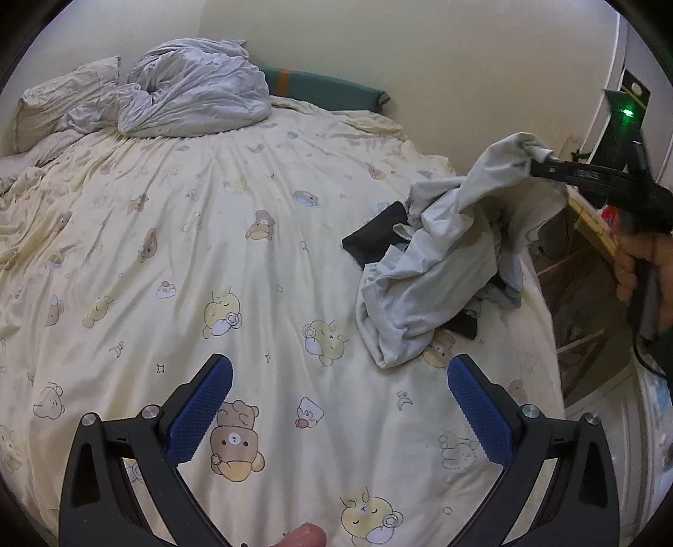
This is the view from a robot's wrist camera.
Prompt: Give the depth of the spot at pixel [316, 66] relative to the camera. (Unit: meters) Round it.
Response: around 0.92 m

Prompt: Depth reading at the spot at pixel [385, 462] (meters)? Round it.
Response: around 0.19 m

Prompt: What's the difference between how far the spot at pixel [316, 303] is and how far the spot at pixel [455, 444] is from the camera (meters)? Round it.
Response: around 0.09 m

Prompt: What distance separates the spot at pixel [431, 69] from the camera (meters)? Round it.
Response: around 0.77 m

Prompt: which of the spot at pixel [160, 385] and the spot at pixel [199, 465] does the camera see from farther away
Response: the spot at pixel [160, 385]

